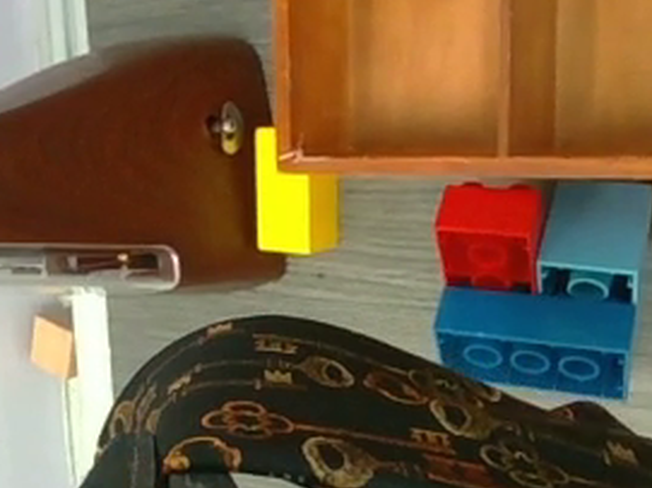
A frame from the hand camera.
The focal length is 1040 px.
Input: which is deeper the wooden compartment tray at (602, 169) or the spot at (68, 32)
Output: spot at (68, 32)
Input: which is deeper the spot at (102, 32) or the spot at (30, 164)
Output: spot at (102, 32)
Input: Quick check: how far is the wooden compartment tray at (602, 169) from the spot at (559, 369) (cm)?
Output: 7.1
Input: please estimate depth for the spot at (304, 73)
Use cm.
Output: 39.7
Input: depth of the spot at (559, 369)
Use cm.
Output: 36.5
Input: Depth of the spot at (181, 63) from the viewer (cm)?
Output: 41.3
